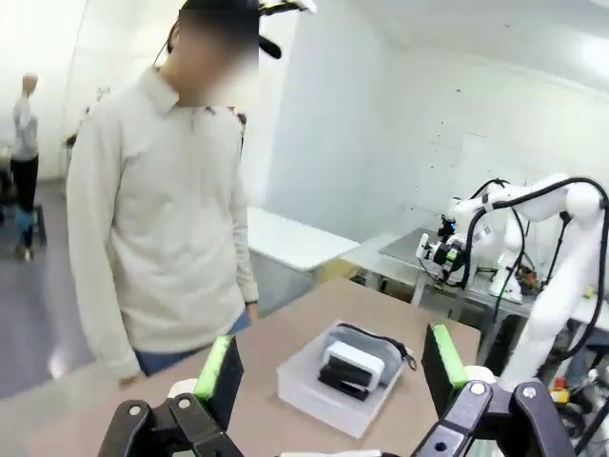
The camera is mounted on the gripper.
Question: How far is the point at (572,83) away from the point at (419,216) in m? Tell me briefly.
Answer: Roughly 2.41 m.

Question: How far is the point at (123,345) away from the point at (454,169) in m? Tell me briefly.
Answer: Roughly 3.59 m.

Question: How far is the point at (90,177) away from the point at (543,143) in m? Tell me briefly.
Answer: Roughly 3.97 m.

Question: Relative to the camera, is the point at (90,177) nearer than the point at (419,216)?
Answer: Yep.

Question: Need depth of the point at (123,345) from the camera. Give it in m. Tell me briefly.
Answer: I'd say 0.61 m.

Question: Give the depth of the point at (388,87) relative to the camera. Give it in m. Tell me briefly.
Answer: Looks like 3.53 m.

